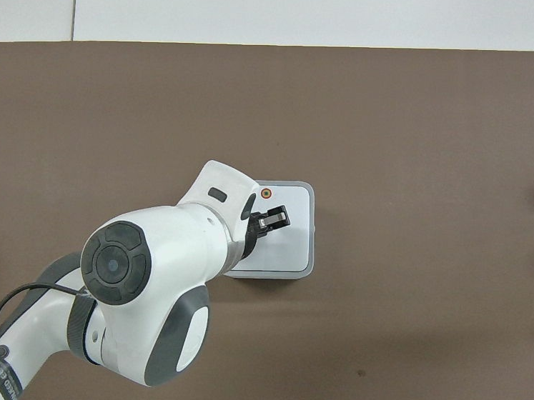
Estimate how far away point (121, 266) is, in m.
0.381
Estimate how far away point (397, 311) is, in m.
0.859
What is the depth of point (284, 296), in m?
0.864
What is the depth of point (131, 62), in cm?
92.5
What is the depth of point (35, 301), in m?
0.456
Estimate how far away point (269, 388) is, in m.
0.849
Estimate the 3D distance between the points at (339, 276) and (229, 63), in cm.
45.0
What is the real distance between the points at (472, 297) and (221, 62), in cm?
63.0
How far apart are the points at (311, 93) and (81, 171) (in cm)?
44.9
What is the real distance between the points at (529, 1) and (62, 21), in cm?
90.3
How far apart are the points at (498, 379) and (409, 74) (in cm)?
57.7
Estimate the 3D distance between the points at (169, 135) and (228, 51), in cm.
19.8
